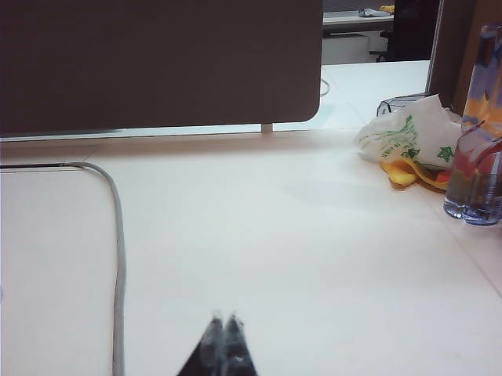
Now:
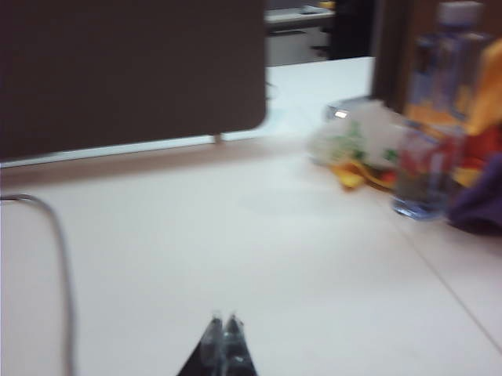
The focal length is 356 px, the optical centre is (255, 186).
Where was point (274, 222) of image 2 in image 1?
[317, 210]
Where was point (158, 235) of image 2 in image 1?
[204, 211]
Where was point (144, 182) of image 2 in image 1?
[194, 163]
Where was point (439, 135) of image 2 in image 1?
[499, 134]
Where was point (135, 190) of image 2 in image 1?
[185, 169]
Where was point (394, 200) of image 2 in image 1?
[446, 200]
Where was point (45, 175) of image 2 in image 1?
[105, 149]
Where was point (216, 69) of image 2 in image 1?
[274, 58]
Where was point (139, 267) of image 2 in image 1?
[184, 238]
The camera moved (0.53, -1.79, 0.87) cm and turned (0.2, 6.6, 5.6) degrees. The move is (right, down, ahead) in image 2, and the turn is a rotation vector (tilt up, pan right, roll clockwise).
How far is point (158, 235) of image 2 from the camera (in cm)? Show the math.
In image 1: (204, 211)
Lens distortion: small
With the camera's turn undone = (204, 211) rotated by (-0.2, -6.6, -5.6) degrees = (164, 220)
Parallax in y = 220 − 235 = -15 px
Pixels from centre = 220 − 186 = 34 px
Depth = (focal length × move down − pixels from centre × move ahead) ÷ parallax = (356 × (-1.79) − 34 × 0.87) ÷ (-15) = (-637.24 − 29.58) ÷ (-15) = -666.82 ÷ (-15) = 44.5 cm
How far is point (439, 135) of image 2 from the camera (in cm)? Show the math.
In image 1: (499, 134)
Lens distortion: small
With the camera's turn undone = (499, 134) rotated by (-0.2, -6.6, -5.6) degrees = (437, 119)
Parallax in y = 119 − 135 = -16 px
Pixels from centre = 119 − 186 = -67 px
Depth = (focal length × move down − pixels from centre × move ahead) ÷ parallax = (356 × (-1.79) − (-67) × 0.87) ÷ (-16) = (-637.24 − (-58.29)) ÷ (-16) = -578.95 ÷ (-16) = 36.2 cm
